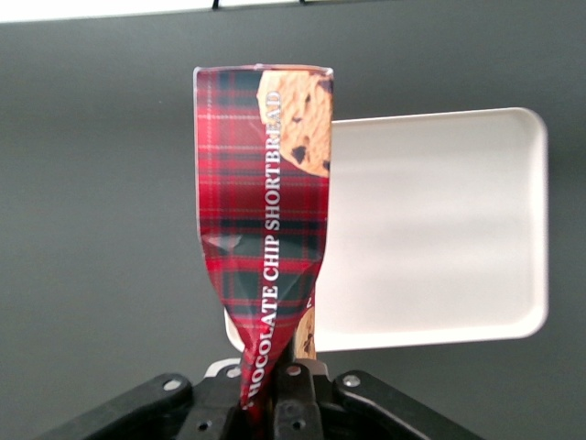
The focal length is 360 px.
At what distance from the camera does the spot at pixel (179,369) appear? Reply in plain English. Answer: About 42.4 cm from the camera.
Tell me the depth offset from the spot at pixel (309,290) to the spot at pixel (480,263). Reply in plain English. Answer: Estimated 30.1 cm.
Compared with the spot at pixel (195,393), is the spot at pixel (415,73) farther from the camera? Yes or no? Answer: Yes.
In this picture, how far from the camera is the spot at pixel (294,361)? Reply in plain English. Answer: Approximately 12.5 cm.
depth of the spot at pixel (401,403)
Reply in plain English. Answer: It's about 9.7 cm away.
